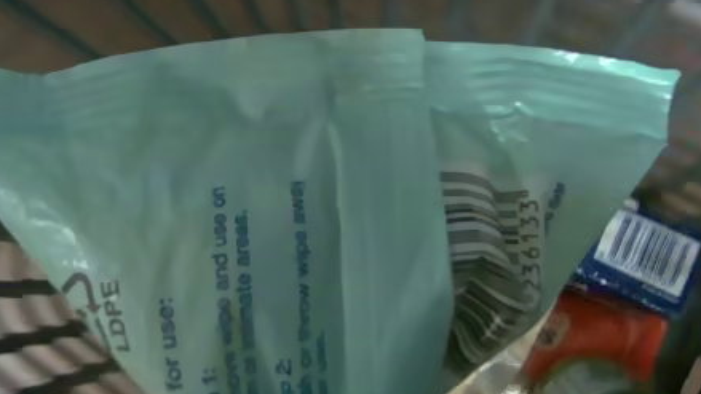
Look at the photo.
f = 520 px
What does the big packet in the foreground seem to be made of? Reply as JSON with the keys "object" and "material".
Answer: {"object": "packet", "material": "plastic film"}
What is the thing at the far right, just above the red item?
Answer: A dark blue box with a barcode
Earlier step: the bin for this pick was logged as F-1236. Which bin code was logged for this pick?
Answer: F-1236
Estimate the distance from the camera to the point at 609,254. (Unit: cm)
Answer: 28.1 cm
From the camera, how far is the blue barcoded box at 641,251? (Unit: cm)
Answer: 28.0 cm
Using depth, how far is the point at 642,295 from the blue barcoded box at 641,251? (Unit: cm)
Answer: 2.3 cm
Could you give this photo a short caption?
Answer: Back of a pale green wipes packet
